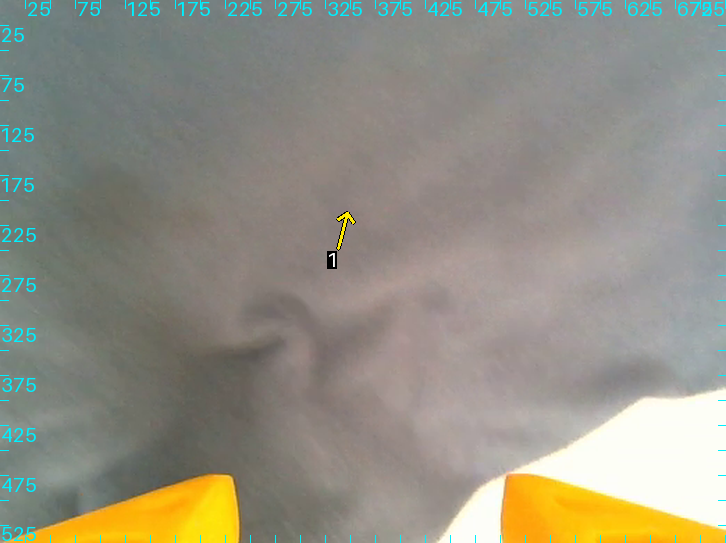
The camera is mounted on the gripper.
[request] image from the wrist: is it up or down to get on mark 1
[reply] up
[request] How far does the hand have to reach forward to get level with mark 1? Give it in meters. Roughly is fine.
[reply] 0.05
